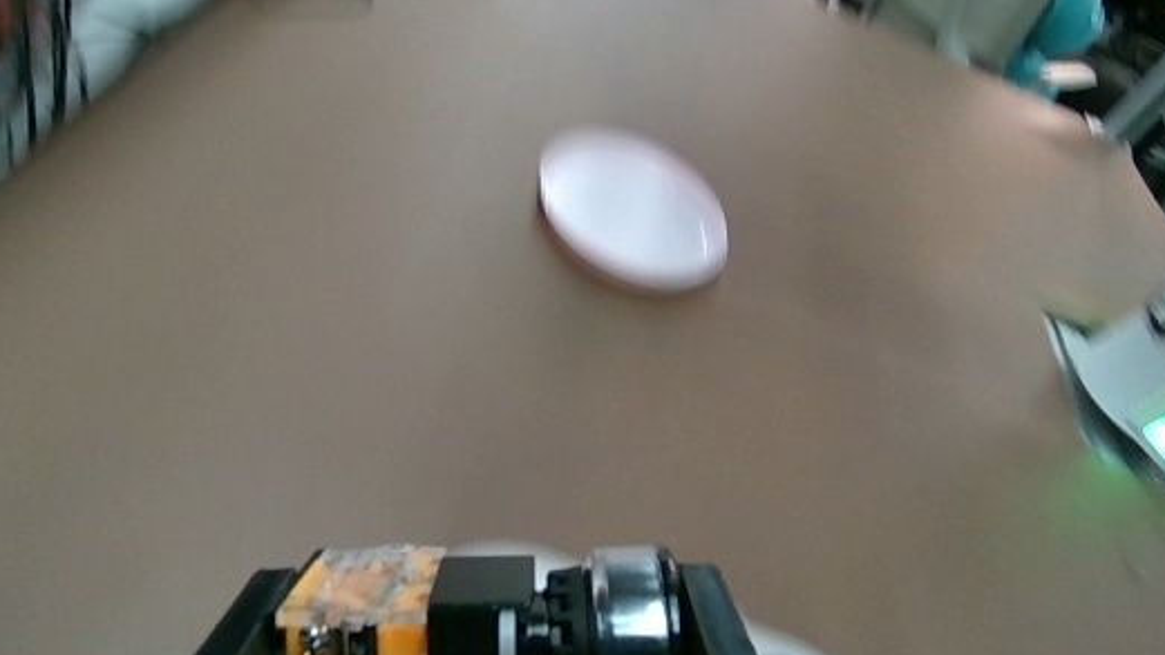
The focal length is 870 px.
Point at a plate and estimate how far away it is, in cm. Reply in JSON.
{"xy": [629, 209], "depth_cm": 83.7}
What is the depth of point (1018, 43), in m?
1.756
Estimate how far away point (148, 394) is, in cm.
55.5
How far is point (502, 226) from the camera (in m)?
0.780
